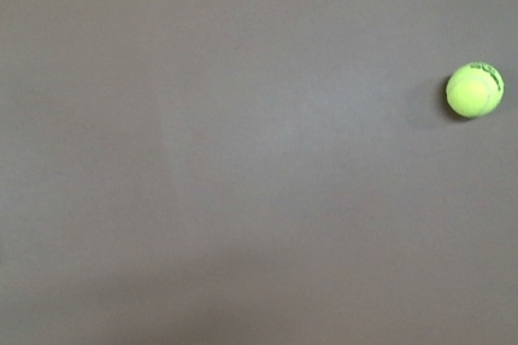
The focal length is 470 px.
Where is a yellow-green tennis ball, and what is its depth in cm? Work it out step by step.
Location: (476, 86)
Opposite edges: (456, 71), (493, 107)
Span in pixels = √((493 − 456)² + (107 − 71)²) = 52 px
Physical span ≈ 6.5 cm
Distance from the camera = focal length × physical span ÷ span in pixels = 470 × 6.5 ÷ 52 = 58.8 cm
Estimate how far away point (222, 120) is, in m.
0.639
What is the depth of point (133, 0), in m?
0.625
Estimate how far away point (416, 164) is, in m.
0.641
